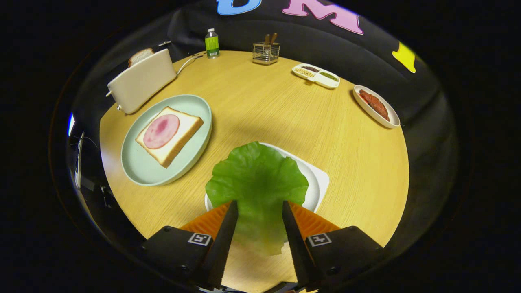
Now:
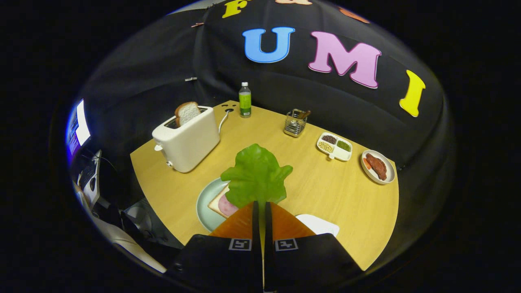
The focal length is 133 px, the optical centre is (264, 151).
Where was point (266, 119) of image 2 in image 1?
[236, 57]
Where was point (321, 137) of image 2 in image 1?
[299, 66]
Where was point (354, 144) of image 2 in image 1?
[343, 79]
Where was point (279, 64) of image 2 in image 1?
[251, 13]
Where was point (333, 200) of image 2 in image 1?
[317, 129]
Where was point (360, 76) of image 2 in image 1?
[341, 21]
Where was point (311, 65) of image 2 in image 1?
[285, 10]
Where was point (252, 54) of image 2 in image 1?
[224, 10]
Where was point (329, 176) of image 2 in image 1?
[310, 100]
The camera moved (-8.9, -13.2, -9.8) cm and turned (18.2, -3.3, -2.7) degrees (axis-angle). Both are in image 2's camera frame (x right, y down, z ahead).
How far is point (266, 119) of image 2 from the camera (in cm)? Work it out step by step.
Match in image 1: (236, 57)
Lens distortion: too large to triangulate
Depth ≈ 66.8 cm
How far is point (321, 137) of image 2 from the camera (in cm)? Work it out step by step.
Match in image 1: (299, 66)
Lens distortion: too large to triangulate
Depth ≈ 54.1 cm
